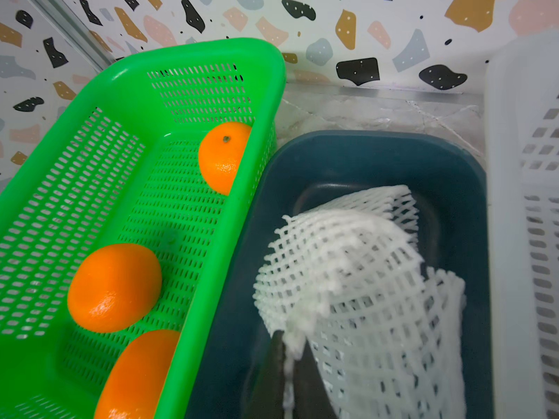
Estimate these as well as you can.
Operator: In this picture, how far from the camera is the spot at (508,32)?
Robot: 21.2 centimeters
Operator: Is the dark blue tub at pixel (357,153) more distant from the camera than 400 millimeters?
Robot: no
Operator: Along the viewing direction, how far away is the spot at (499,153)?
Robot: 11.2 centimeters
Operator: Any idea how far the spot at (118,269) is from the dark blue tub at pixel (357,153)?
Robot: 23.0 centimeters
